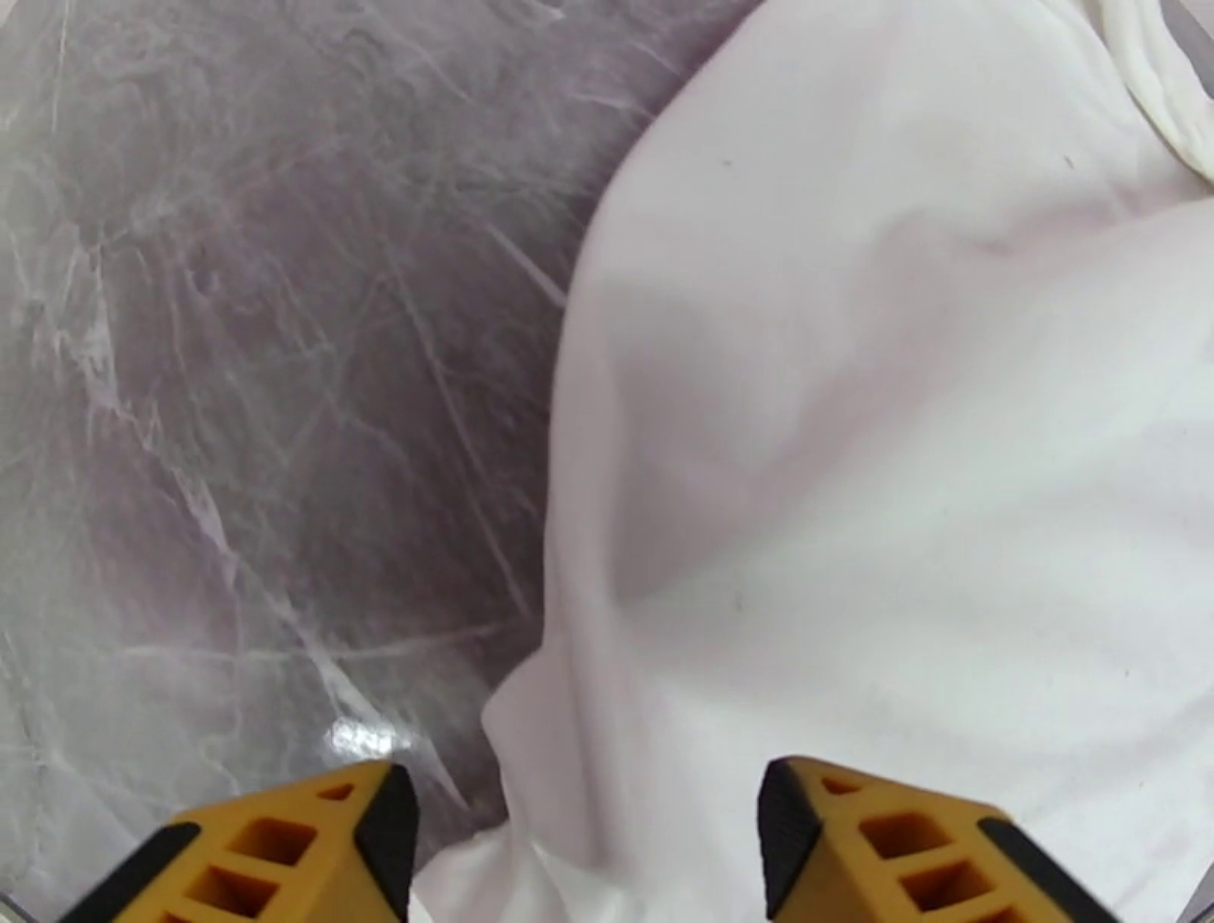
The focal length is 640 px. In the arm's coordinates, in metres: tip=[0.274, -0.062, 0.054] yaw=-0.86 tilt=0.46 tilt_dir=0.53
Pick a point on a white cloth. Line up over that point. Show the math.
White cloth: pixel (882, 507)
Where the gripper would land: (580, 689)
Offset right in the picture ~ 0.074 m
Offset up in the picture ~ 0.039 m
Picture right, in the arm's axes = (cos(yaw), sin(yaw)) = (cos(-0.86), sin(-0.86)) = (0.652, -0.758)
Picture up, in the arm's axes = (-sin(yaw), cos(yaw)) = (0.758, 0.652)
Move = offset right * picture right + offset up * picture up = 0.074 * (0.652, -0.758) + 0.039 * (0.758, 0.652) = (0.078, -0.031) m
Goal = tip + move = (0.274, -0.062) + (0.078, -0.031) = (0.352, -0.093) m
Length of the move = sqrt(0.078**2 + (-0.031)**2) = 0.084 m
Lined up to begin with (within 0.02 m)? 0.084 >= 0.02, so no
